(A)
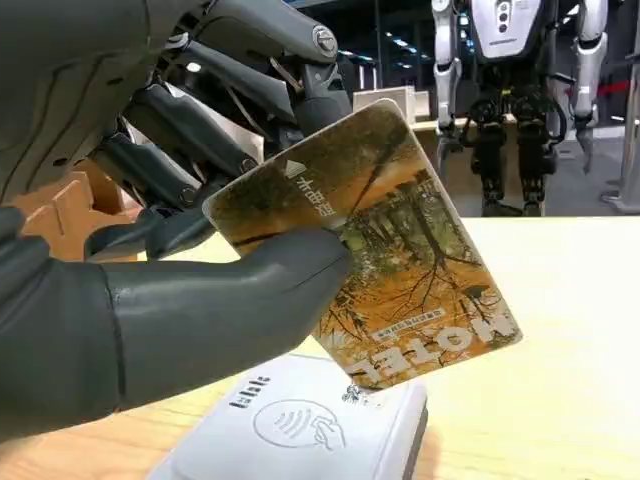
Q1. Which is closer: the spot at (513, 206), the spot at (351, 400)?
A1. The spot at (351, 400).

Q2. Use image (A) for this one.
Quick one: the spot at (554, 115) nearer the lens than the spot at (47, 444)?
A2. No.

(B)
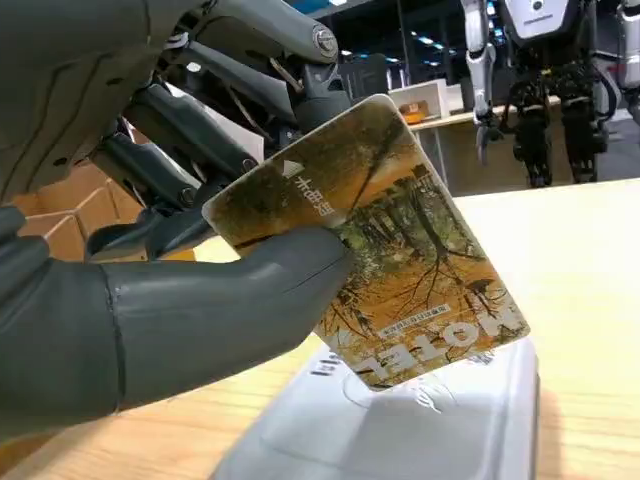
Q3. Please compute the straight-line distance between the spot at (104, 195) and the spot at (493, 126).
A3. 206.9 centimeters.

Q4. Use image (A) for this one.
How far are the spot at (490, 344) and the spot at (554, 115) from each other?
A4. 199.1 centimeters.

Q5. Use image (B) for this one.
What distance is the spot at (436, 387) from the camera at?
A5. 15.0 centimeters.

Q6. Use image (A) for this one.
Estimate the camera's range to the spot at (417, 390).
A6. 19.4 centimeters.

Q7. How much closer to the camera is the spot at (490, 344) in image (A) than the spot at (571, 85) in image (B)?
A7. 158.7 centimeters.

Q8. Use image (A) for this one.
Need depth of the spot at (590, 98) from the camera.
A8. 168.1 centimeters.

